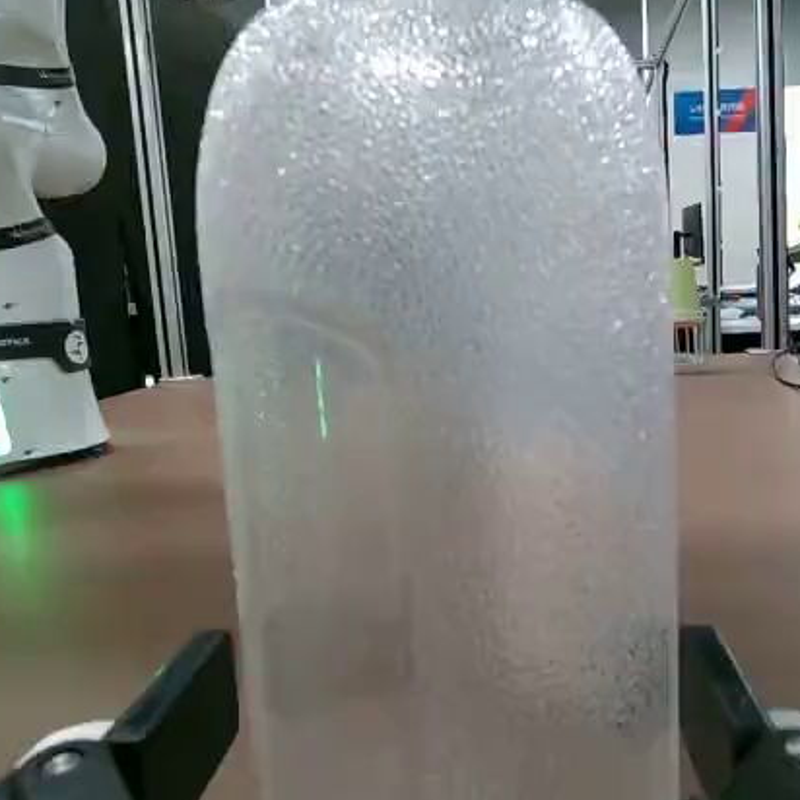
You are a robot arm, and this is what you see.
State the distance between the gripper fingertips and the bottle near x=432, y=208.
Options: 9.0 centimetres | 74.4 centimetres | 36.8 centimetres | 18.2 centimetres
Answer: 9.0 centimetres
